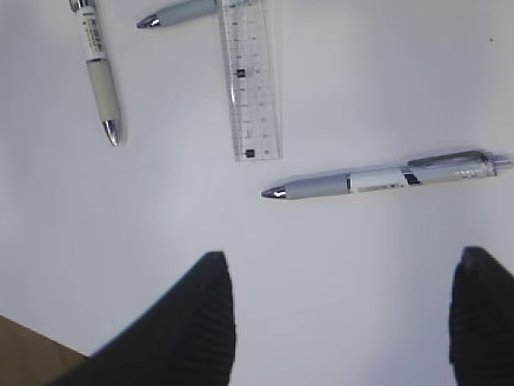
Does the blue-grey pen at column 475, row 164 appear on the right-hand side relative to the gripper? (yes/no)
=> yes
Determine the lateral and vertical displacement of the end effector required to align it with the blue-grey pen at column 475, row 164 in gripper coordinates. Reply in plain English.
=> It's 8.1 centimeters right and 7.2 centimeters down.
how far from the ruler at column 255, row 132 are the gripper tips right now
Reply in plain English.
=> Around 24.4 centimeters to the ruler.
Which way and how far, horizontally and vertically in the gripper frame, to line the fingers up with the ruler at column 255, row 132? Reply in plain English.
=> It's 4.7 centimeters left and 6.8 centimeters down.
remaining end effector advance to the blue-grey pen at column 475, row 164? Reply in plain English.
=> Looks like 19.0 centimeters.
